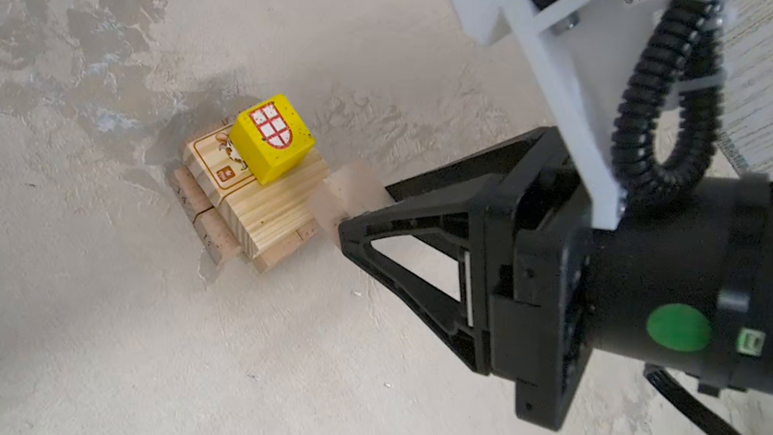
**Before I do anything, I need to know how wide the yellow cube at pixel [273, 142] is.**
I'd say 3.4 cm.

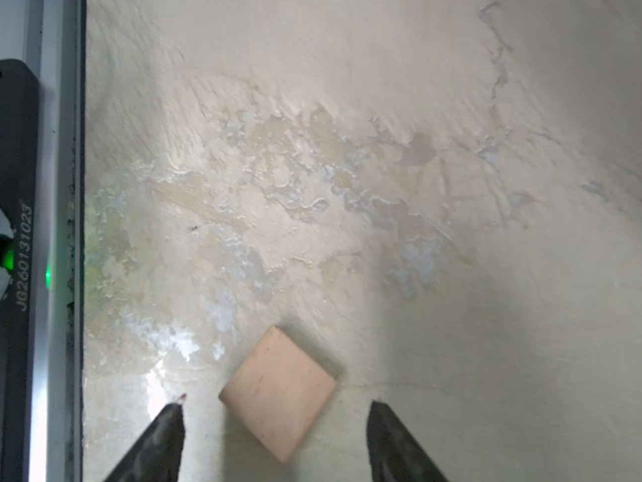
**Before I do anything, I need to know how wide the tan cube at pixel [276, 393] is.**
I'd say 2.9 cm.

